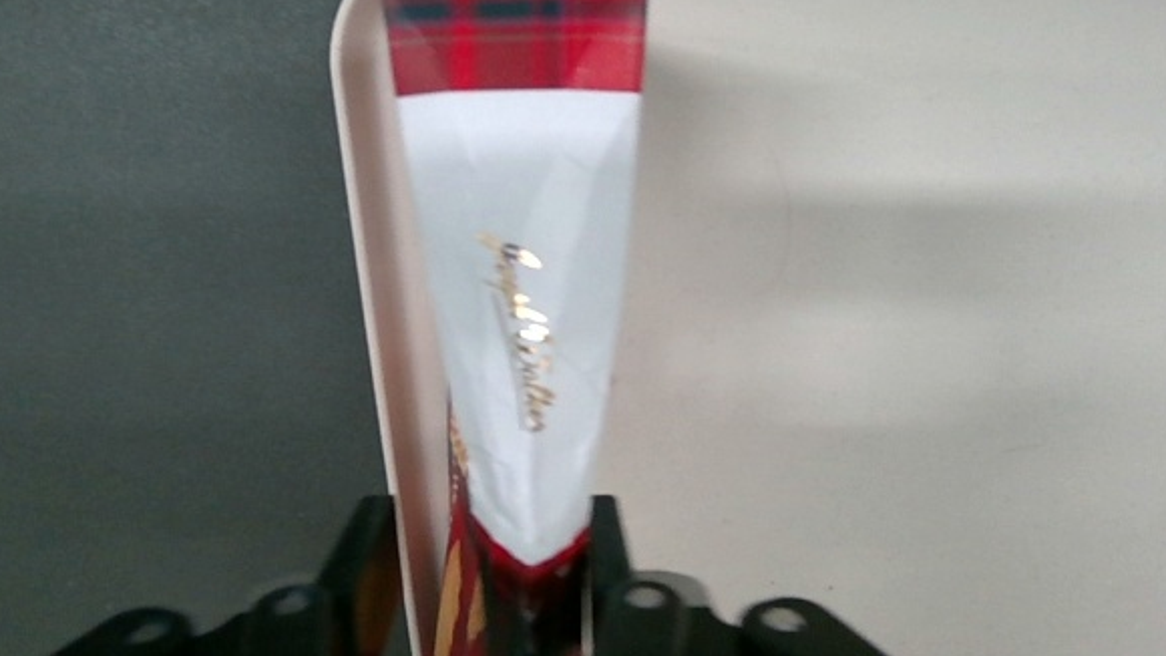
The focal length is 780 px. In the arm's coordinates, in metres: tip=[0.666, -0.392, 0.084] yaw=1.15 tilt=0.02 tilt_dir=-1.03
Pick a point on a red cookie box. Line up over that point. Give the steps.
Red cookie box: at (515, 292)
Going straight down, the gripper lands at: (480, 529)
Gap right in the picture ~ 0.011 m
Gap up in the picture ~ 0.057 m
Picture right, in the arm's axes = (cos(yaw), sin(yaw)) = (cos(1.15), sin(1.15)) = (0.408, 0.913)
Picture up, in the arm's axes = (-sin(yaw), cos(yaw)) = (-0.913, 0.408)
Move = gap right * picture right + gap up * picture up = 0.011 * (0.408, 0.913) + 0.057 * (-0.913, 0.408) = (-0.048, 0.033) m
New position = tip + move = (0.666, -0.392) + (-0.048, 0.033) = (0.618, -0.359) m
Length of the move = sqrt((-0.048)**2 + 0.033**2) = 0.058 m
Lined up before moving (within 0.02 m)? 0.058 >= 0.02, so no
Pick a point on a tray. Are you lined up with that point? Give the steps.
Tray: at (895, 230)
Going straight down, the gripper lands at: (480, 529)
Gap right in the picture ~ 0.116 m
Gap up in the picture ~ 0.053 m
Picture right, in the arm's axes = (cos(yaw), sin(yaw)) = (cos(1.15), sin(1.15)) = (0.408, 0.913)
Picture up, in the arm's axes = (-sin(yaw), cos(yaw)) = (-0.913, 0.408)
Move = gap right * picture right + gap up * picture up = 0.116 * (0.408, 0.913) + 0.053 * (-0.913, 0.408) = (-0.001, 0.128) m
New position = tip + move = (0.666, -0.392) + (-0.001, 0.128) = (0.665, -0.264) m
Length of the move = sqrt((-0.001)**2 + 0.128**2) = 0.128 m
Lined up (within 0.02 m)? 0.128 >= 0.02, so no
